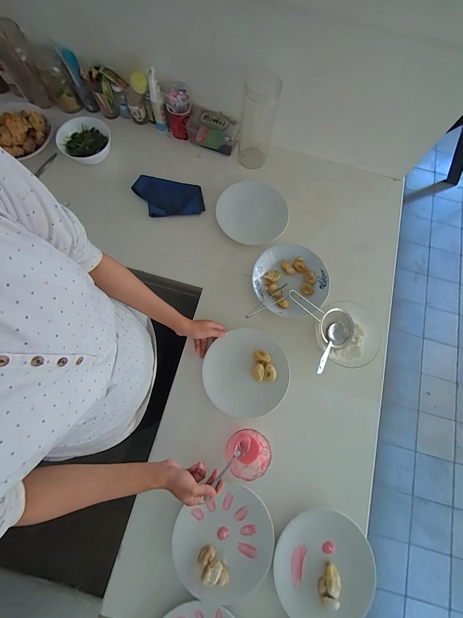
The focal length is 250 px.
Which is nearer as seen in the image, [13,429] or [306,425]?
[13,429]

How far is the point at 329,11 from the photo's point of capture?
46.6 centimetres

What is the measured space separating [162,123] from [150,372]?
728 mm

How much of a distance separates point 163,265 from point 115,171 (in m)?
0.326

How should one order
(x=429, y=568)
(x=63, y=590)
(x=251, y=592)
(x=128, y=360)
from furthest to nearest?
(x=429, y=568) > (x=63, y=590) > (x=251, y=592) > (x=128, y=360)

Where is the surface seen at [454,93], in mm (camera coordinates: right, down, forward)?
(496, -477, 548)

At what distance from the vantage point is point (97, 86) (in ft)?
2.241

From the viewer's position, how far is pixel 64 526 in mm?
1046

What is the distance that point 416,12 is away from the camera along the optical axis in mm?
446

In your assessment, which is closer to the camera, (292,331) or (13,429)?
(13,429)

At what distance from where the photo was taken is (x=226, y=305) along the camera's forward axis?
640 mm

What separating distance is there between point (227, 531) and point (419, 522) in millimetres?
1257

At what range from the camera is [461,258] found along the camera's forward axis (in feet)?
5.166

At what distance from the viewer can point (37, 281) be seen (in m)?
0.229

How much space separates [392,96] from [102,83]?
2.470 ft

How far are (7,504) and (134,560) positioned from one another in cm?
36.4

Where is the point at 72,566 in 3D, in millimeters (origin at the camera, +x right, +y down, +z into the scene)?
(-652, 1057, 1014)

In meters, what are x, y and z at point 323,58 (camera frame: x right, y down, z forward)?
(0.205, -0.560, 0.551)

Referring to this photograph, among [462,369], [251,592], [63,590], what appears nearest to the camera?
[251,592]

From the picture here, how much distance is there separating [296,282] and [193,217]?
0.336m

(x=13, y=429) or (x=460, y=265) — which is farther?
(x=460, y=265)

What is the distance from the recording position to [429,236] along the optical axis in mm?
1596

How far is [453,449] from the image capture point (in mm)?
1267
